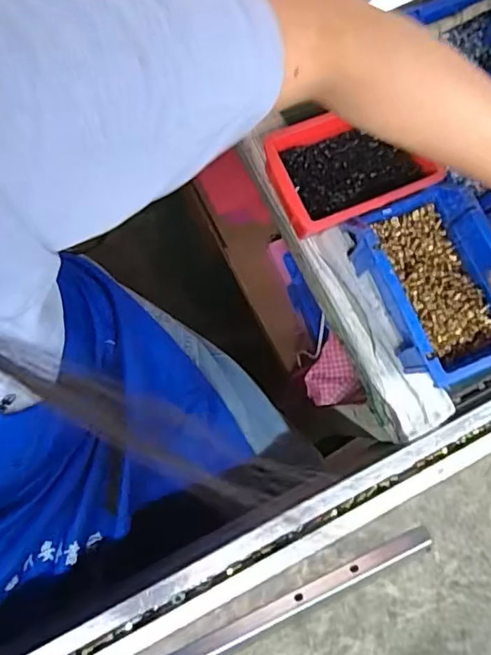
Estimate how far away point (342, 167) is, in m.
0.467
